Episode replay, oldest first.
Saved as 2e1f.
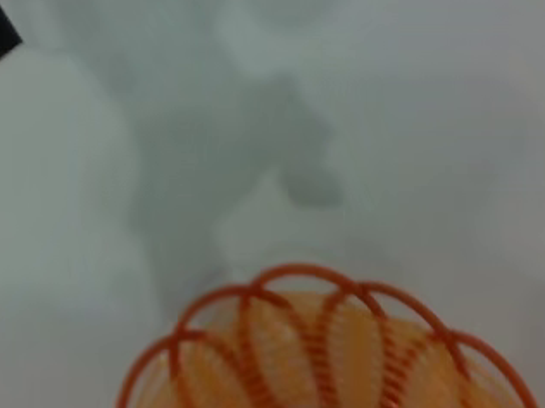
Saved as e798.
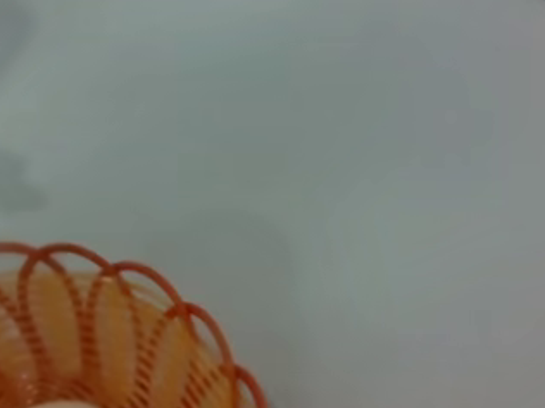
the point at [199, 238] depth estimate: 17.8 inches
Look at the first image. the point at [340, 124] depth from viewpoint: 16.1 inches
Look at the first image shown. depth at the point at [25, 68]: 16.8 inches
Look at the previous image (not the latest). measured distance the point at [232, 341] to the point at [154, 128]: 4.8 inches
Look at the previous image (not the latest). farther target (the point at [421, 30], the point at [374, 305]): The point at [421, 30]
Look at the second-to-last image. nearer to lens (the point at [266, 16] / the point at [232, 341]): The point at [232, 341]
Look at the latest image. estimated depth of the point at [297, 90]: 20.6 inches
